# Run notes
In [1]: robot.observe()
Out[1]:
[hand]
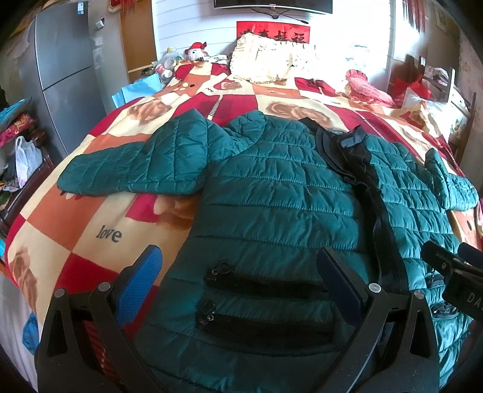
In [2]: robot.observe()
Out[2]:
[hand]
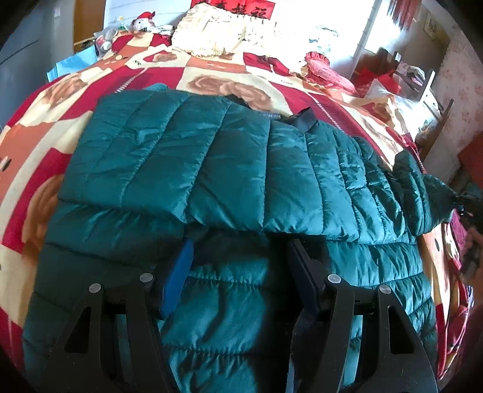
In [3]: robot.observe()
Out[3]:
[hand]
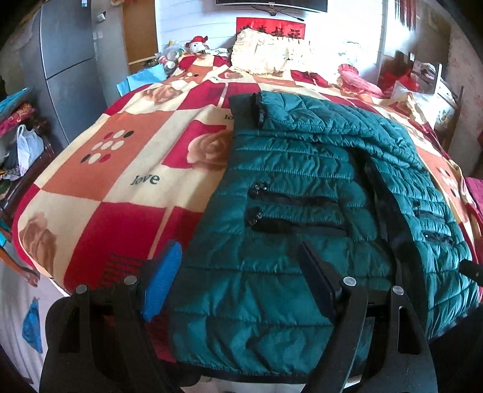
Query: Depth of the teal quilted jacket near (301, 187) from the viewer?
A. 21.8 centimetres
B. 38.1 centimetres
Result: A. 21.8 centimetres
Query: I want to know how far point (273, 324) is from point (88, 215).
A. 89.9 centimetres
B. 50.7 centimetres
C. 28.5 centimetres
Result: C. 28.5 centimetres
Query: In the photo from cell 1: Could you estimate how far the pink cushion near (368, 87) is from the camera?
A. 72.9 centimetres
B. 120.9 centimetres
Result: A. 72.9 centimetres
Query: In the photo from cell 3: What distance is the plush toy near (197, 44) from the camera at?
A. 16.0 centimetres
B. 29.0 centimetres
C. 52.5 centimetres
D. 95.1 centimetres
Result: D. 95.1 centimetres
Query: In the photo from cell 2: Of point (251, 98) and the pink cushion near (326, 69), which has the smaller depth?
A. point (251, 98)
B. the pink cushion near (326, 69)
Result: A. point (251, 98)
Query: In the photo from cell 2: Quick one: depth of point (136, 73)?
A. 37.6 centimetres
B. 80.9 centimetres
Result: A. 37.6 centimetres
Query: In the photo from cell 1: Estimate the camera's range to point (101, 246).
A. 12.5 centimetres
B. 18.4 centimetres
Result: B. 18.4 centimetres
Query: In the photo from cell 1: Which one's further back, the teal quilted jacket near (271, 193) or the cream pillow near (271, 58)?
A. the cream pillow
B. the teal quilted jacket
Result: A. the cream pillow
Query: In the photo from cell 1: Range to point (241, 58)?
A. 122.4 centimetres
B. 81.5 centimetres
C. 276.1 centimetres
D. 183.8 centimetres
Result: B. 81.5 centimetres
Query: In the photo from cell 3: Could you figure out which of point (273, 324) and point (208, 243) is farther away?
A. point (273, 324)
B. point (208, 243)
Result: B. point (208, 243)
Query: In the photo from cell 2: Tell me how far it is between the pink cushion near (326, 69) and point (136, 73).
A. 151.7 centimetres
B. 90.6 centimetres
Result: B. 90.6 centimetres
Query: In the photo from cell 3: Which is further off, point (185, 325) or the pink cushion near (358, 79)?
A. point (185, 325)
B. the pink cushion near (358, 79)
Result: B. the pink cushion near (358, 79)
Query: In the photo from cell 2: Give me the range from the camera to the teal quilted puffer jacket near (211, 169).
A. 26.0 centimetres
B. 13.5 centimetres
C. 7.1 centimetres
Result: B. 13.5 centimetres
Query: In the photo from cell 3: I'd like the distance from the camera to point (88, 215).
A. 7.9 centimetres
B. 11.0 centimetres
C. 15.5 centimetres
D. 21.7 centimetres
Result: D. 21.7 centimetres
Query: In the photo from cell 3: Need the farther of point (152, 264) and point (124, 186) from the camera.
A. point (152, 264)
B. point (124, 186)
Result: B. point (124, 186)
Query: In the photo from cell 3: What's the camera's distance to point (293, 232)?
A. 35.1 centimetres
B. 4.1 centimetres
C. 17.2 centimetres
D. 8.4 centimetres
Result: C. 17.2 centimetres
